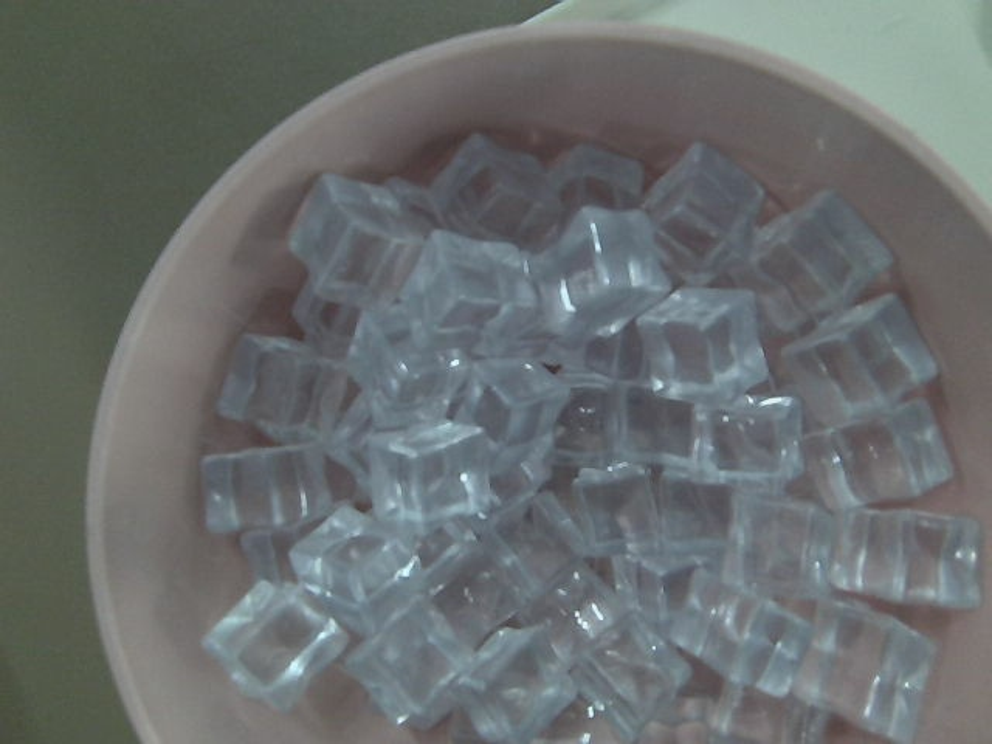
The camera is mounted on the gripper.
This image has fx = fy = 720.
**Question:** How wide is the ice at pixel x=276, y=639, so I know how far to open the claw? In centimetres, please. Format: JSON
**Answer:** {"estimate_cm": 2.6}

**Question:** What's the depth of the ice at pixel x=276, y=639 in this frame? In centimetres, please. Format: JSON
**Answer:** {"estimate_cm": 17.0}

